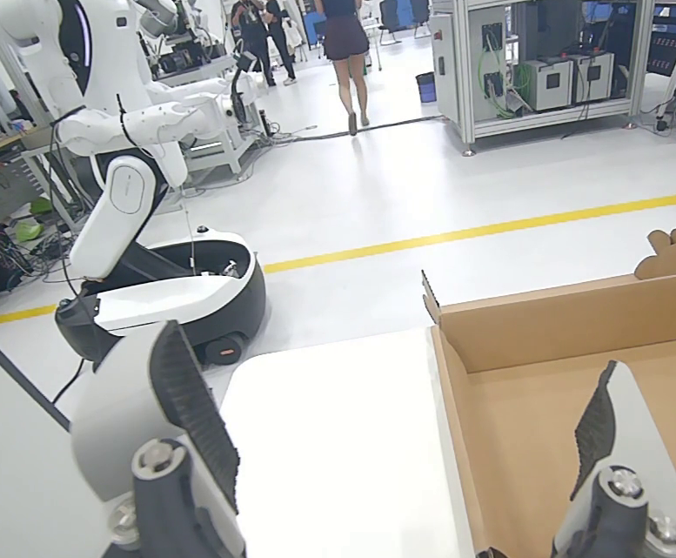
Work out whether the surface at (332, 153) or the surface at (445, 85) is the more distant one. Answer: surface at (332, 153)
farther from camera: the surface at (129, 535) or the surface at (104, 223)? Answer: surface at (104, 223)
checking depth order, the surface at (138, 85) or the surface at (431, 164) nearer the camera? Answer: surface at (138, 85)
What's the camera's distance to the surface at (50, 291)? [m] Number only. Answer: 2.67
What distance is there between the surface at (138, 85) and the surface at (104, 223)? [m] Number only. Answer: 0.44
